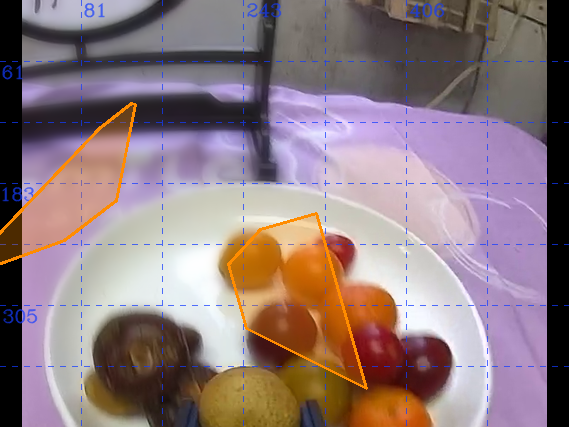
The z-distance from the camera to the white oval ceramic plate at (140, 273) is 0.275m.
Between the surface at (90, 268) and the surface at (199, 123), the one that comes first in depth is the surface at (90, 268).
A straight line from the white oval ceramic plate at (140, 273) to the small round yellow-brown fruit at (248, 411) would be 0.195m long.
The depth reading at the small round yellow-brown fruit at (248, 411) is 0.101m.
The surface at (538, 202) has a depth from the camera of 0.436m.
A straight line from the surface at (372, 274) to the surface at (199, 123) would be 0.224m long.
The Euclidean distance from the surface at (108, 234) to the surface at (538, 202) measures 0.437m.
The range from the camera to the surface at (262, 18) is 0.366m.
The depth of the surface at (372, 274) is 0.306m.
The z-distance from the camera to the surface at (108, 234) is 0.272m.
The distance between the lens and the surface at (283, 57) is 1.027m.
